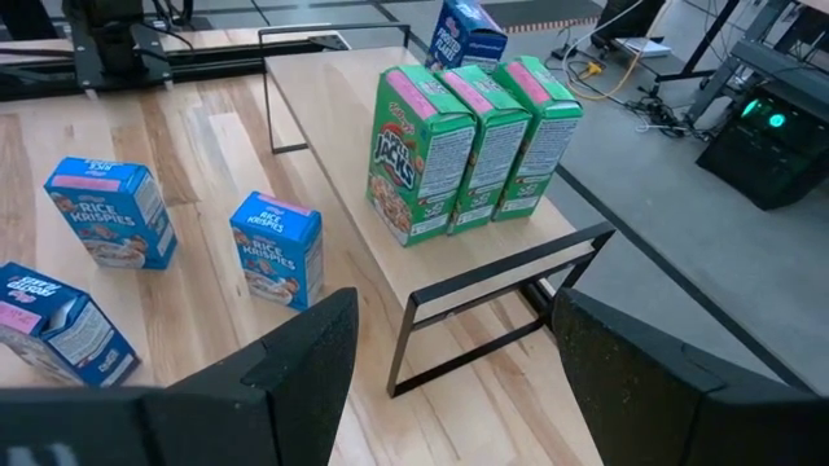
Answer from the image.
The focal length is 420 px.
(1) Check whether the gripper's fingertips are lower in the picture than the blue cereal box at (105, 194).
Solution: Yes
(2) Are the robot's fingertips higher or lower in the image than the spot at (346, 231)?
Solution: Lower
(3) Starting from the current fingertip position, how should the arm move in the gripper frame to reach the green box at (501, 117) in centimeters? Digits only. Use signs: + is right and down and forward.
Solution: (+4.6, -3.0, +21.0)
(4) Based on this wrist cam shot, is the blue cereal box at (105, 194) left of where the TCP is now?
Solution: Yes
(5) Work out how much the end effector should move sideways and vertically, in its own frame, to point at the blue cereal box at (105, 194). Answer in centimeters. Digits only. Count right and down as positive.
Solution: (-29.9, +4.3)
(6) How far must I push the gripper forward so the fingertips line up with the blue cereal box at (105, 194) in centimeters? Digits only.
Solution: 27.3
